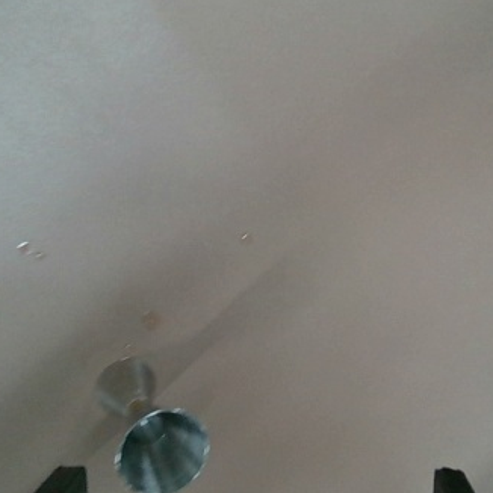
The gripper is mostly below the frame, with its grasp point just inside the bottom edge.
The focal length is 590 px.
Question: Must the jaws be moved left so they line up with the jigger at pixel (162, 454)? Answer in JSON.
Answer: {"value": true}

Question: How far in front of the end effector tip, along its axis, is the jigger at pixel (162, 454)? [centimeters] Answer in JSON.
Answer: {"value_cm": 14.0}

